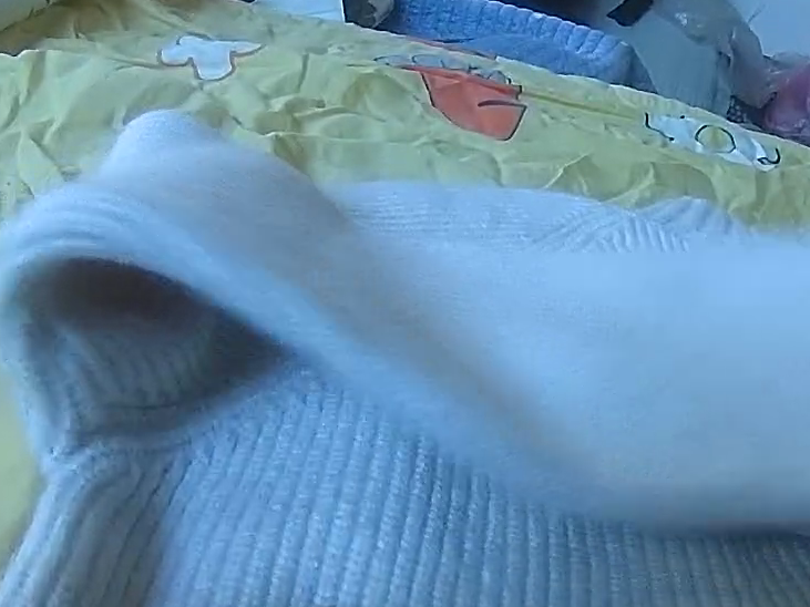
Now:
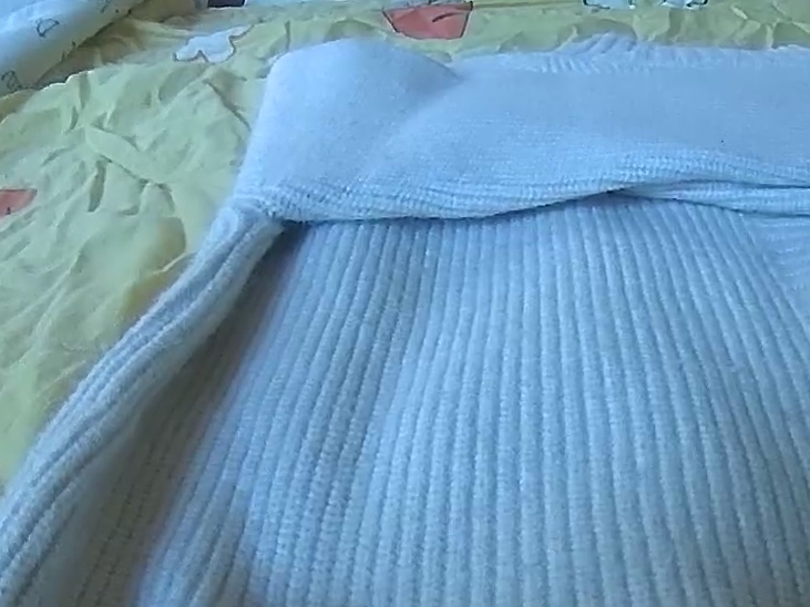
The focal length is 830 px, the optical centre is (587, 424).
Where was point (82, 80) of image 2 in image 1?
[38, 60]
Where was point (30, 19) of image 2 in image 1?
out of view
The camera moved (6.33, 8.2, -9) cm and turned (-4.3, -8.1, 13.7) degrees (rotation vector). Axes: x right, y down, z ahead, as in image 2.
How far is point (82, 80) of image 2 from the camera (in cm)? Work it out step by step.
In image 1: (38, 60)
Lens distortion: too large to triangulate
Depth by eye ~ 42.1 cm
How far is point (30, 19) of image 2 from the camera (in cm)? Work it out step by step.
In image 1: out of view, so can't triangulate
Depth by eye ~ 46.2 cm
